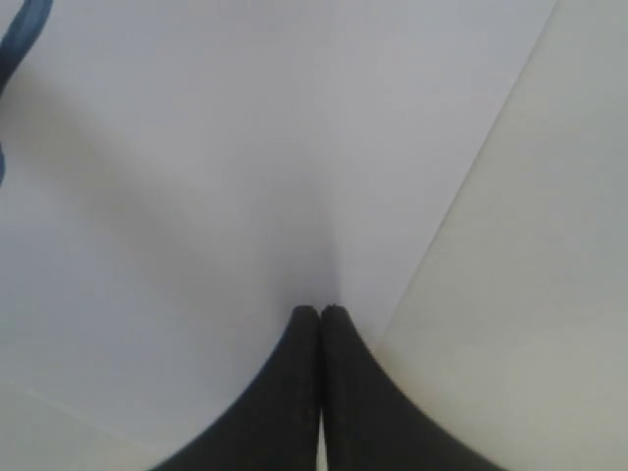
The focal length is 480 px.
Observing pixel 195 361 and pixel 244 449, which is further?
pixel 195 361

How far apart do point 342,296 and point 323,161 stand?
36mm

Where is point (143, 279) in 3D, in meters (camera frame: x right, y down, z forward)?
(-0.044, 0.017, 0.127)

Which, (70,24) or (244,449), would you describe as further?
(70,24)

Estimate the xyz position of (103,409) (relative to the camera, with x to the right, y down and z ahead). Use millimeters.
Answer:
(-55, 51, 127)

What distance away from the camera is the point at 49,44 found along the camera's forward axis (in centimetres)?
12.6

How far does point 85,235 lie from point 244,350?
2.01 inches

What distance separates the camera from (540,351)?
5.07 inches

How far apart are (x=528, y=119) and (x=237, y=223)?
0.266 feet

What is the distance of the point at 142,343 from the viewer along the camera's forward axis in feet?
0.417

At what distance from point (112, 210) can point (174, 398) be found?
0.170 feet

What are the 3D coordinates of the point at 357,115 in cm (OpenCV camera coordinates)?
(1.2, -2.6, 12.7)

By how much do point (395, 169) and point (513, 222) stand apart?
3.4 cm

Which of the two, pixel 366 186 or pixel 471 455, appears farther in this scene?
pixel 366 186

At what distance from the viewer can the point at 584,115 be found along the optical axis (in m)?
0.129

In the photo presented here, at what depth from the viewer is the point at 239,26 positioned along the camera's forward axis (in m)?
0.127

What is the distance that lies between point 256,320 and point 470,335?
57 millimetres

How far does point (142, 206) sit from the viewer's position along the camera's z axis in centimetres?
12.7

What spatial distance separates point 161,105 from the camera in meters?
0.127

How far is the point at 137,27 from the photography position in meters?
0.127

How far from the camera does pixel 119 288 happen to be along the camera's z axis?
0.127 metres
